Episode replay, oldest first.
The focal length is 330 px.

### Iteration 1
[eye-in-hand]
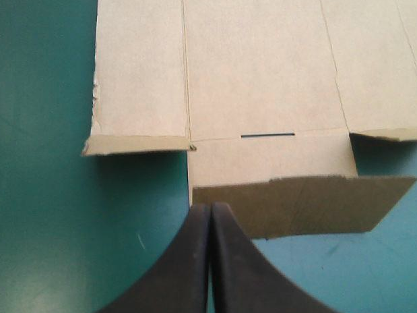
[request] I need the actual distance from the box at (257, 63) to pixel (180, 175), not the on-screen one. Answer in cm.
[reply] 16.1 cm
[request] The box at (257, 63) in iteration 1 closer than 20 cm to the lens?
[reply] no

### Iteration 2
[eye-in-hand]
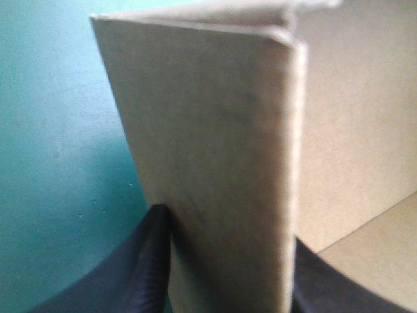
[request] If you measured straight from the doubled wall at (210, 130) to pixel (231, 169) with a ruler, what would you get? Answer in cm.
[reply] 0.9 cm
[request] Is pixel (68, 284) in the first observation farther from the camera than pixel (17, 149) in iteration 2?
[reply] yes

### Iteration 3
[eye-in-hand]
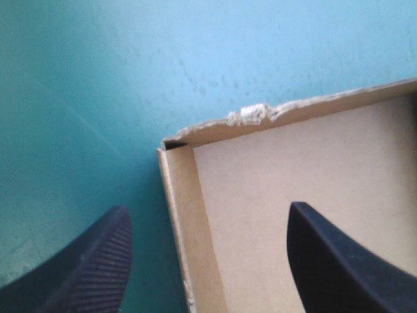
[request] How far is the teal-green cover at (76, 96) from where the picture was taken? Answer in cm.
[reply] 25.3 cm
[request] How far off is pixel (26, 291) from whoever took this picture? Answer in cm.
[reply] 6.9 cm
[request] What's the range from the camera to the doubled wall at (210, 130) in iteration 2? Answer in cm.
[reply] 7.2 cm
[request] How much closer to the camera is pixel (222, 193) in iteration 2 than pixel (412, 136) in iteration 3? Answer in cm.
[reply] 20.7 cm
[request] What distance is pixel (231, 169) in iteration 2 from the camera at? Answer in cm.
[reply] 7.0 cm
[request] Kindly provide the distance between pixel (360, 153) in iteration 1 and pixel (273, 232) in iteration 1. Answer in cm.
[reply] 13.4 cm
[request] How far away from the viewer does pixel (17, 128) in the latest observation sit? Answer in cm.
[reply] 25.0 cm
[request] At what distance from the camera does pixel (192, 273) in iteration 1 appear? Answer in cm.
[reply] 7.6 cm
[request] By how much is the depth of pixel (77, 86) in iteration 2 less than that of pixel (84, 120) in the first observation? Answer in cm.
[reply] 9.5 cm
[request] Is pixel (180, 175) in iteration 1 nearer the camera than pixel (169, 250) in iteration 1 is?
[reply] no
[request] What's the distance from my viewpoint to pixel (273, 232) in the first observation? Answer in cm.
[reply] 32.5 cm
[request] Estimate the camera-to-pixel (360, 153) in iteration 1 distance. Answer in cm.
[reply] 36.4 cm
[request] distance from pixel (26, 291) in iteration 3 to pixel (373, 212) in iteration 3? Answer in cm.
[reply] 27.8 cm
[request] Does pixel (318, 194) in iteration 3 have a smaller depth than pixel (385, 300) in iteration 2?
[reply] no
